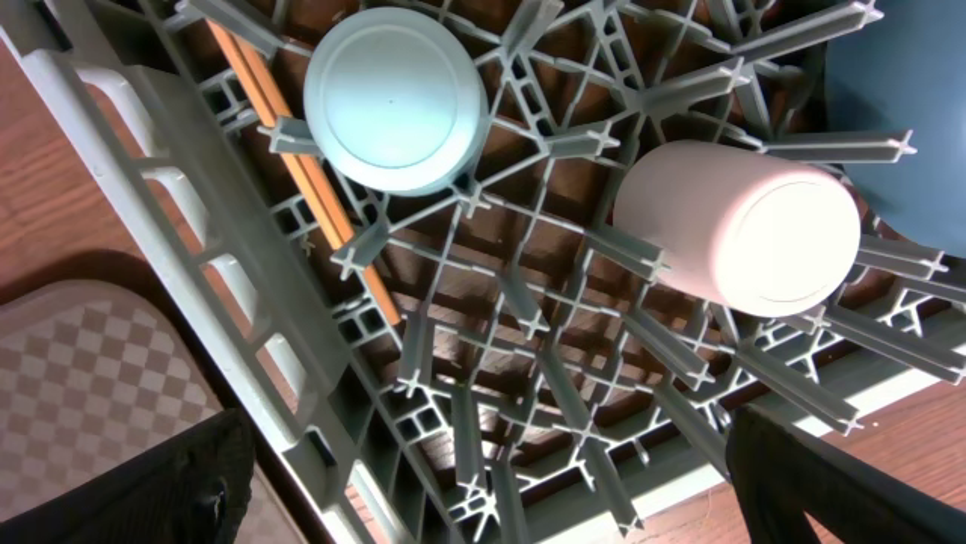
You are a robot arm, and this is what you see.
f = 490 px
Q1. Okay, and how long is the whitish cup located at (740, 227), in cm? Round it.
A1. 10 cm

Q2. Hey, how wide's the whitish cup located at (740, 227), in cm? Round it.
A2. 6 cm

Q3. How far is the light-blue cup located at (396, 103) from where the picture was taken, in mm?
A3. 155 mm

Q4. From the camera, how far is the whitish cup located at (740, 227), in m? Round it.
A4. 0.17 m

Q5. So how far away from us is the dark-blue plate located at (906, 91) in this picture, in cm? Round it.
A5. 19 cm

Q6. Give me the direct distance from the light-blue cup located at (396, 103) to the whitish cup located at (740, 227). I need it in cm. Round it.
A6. 13 cm

